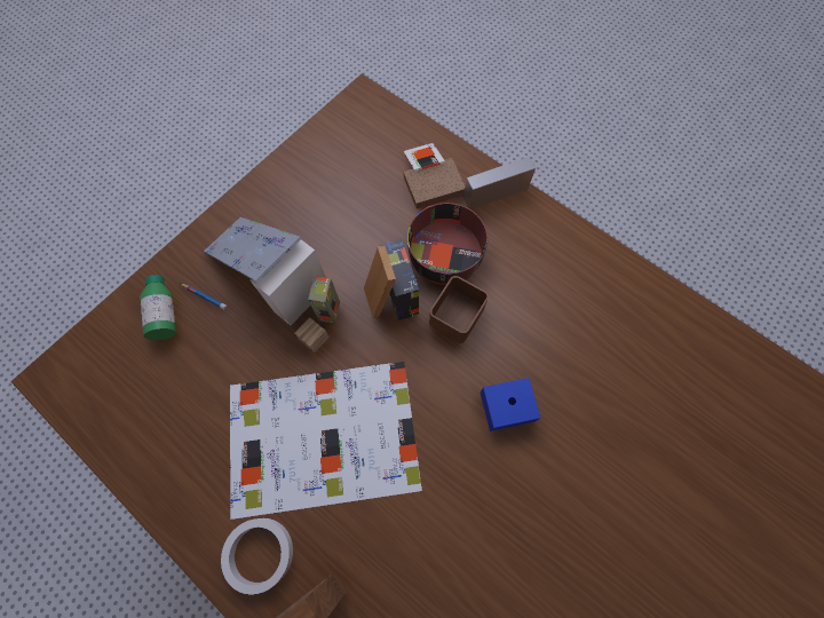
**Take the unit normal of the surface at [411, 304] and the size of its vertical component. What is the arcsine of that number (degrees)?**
0

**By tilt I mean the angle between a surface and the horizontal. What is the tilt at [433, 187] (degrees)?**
0

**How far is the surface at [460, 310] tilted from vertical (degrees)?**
90

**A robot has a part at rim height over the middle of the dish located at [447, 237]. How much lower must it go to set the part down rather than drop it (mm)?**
55

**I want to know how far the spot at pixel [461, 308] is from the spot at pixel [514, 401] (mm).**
188

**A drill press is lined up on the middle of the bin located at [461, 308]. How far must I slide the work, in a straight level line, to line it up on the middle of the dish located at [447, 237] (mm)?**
126

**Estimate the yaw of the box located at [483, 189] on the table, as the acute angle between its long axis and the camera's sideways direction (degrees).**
21

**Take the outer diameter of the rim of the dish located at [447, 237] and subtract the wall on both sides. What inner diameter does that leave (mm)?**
138

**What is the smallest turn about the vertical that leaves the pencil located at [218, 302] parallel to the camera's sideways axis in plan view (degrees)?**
28

